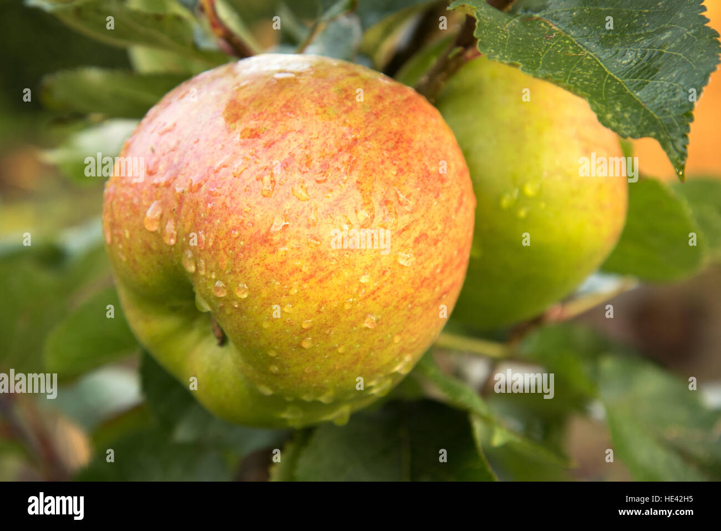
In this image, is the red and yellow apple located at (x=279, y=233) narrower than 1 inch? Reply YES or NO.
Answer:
NO.
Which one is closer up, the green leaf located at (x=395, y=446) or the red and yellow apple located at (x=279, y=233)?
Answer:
red and yellow apple
